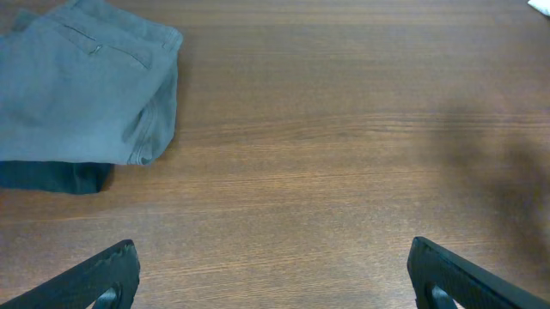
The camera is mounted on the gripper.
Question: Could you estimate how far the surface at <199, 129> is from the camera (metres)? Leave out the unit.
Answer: 0.408

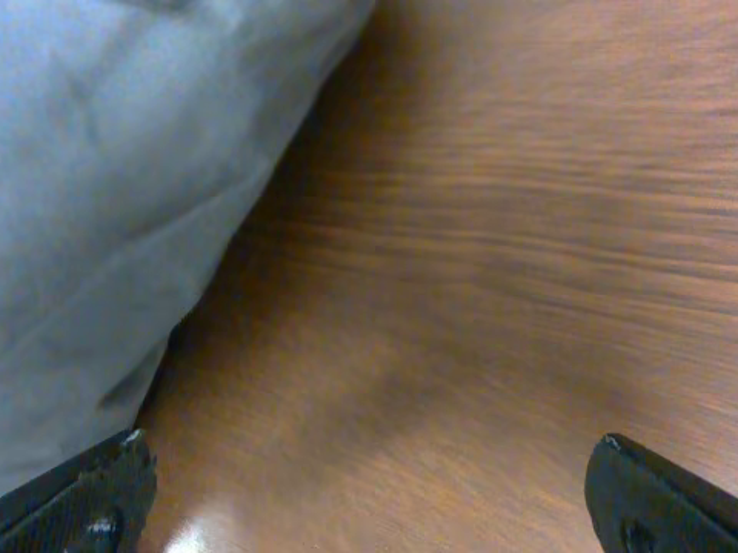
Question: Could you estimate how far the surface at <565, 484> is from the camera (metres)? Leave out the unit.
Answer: 0.133

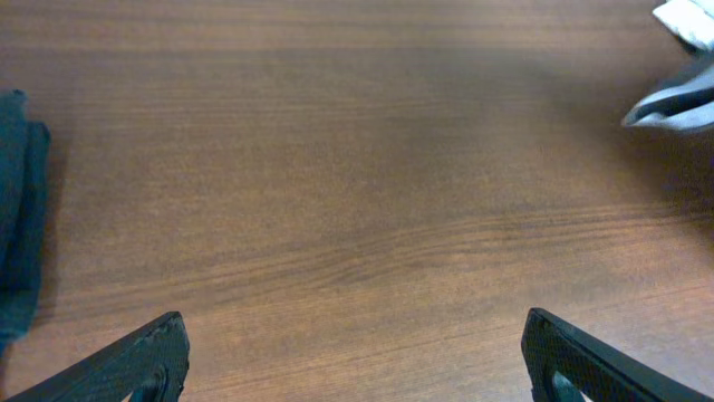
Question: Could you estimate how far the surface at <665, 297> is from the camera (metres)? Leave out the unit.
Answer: 0.374

